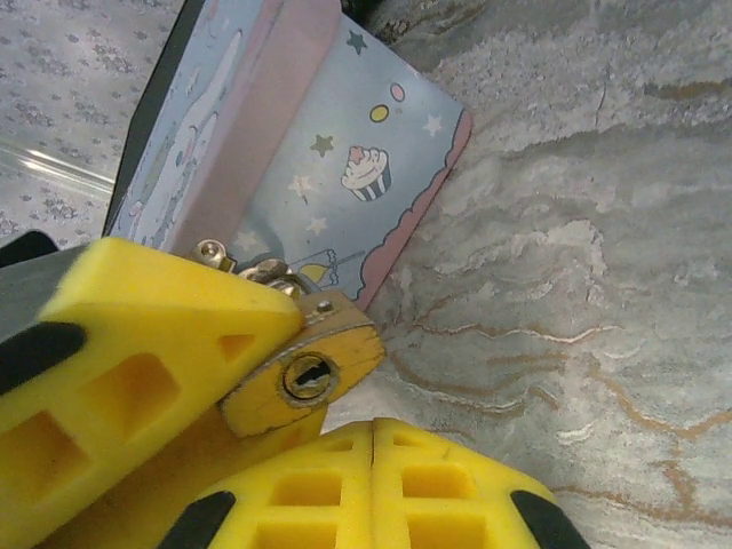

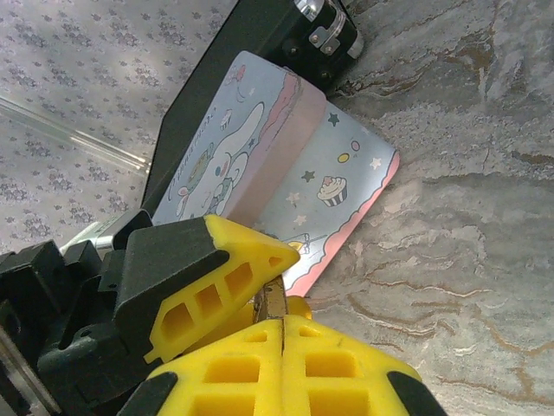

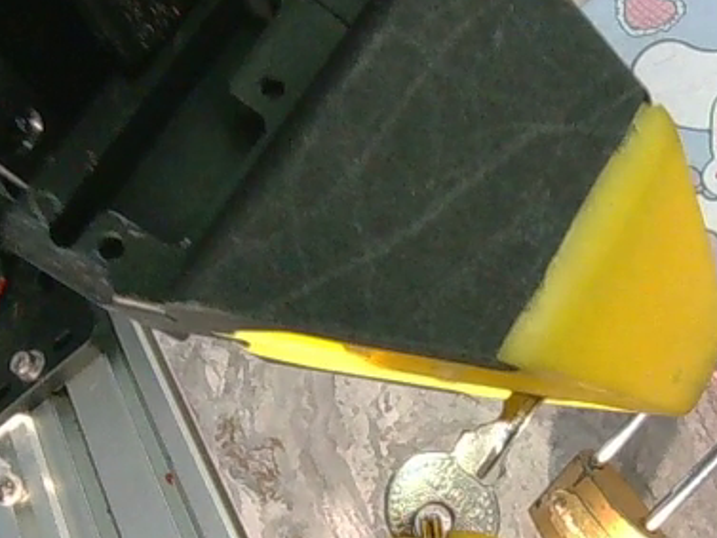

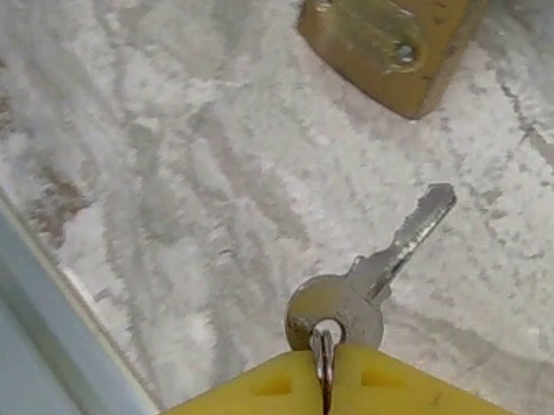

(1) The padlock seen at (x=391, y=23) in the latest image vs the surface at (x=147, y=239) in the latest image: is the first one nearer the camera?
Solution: Yes
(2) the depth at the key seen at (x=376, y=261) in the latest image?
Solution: It's 11.7 centimeters away.
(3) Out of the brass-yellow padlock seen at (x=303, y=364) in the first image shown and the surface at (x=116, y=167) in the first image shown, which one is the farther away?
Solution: The surface at (x=116, y=167) in the first image shown is further away.
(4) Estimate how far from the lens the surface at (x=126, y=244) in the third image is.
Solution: I'd estimate 8.2 centimeters.
